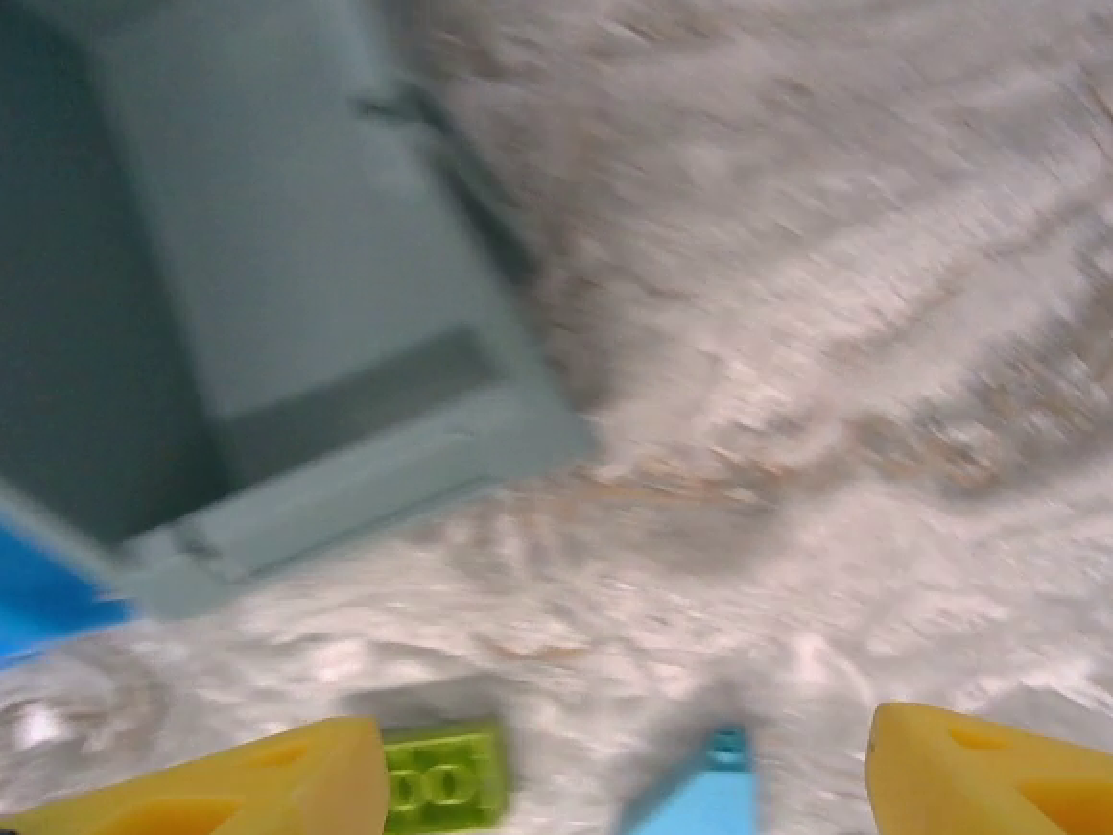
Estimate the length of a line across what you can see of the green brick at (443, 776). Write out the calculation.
Actual size ≈ 3.4 cm
Opposite edges: (438, 730), (449, 831)
Apparent size = sqrt((449 - 438)^2 + (831 - 730)^2) = 102 px
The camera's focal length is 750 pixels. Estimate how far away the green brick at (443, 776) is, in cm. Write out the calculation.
Depth = focal length * actual size / apparent size = 750 * 3.4 / 102 = 25.0 cm
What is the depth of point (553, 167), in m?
0.274
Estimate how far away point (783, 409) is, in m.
0.257
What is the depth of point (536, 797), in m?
0.264
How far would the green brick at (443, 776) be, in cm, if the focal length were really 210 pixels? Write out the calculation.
Depth = focal length * actual size / apparent size = 210 * 3.4 / 102 = 7.0 cm
